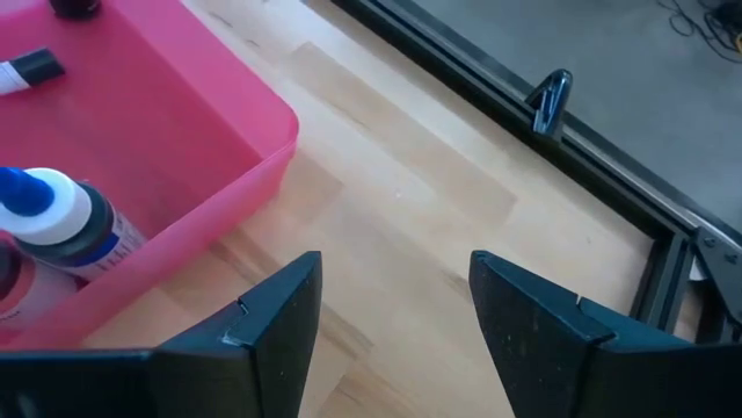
- the blue-capped bottle seen at (67, 228) L/R of the gripper: left
- the black frame rail seen at (531, 116) left/right of gripper: right
- forward gap from the jaw tips along the approach axis to the black frame rail seen at (531, 116) (metres): 0.240
- end effector to the blue-capped bottle seen at (67, 228) axial (metres): 0.036
